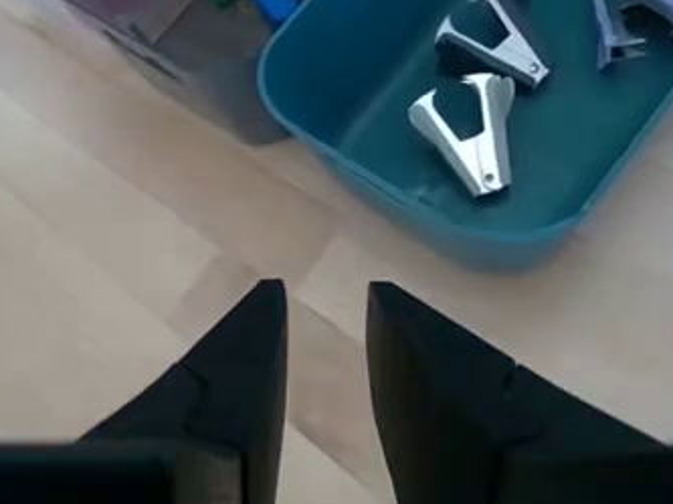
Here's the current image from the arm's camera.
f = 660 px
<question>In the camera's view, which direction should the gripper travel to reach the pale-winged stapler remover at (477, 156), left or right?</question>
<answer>Right.</answer>
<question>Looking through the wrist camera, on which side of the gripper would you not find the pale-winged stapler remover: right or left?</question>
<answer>Left.</answer>
